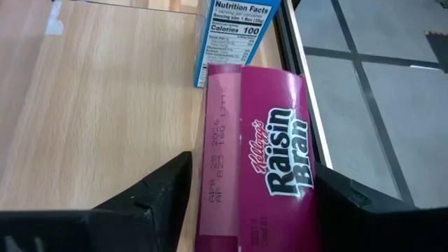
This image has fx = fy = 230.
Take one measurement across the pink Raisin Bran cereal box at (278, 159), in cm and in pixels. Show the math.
Actual span ≈ 2.6 cm
Opposite edges: (240, 159), (313, 159)
Apparent span = 313 − 240 = 73 px
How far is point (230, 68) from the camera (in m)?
0.087
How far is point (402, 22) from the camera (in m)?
1.909
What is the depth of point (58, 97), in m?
0.192
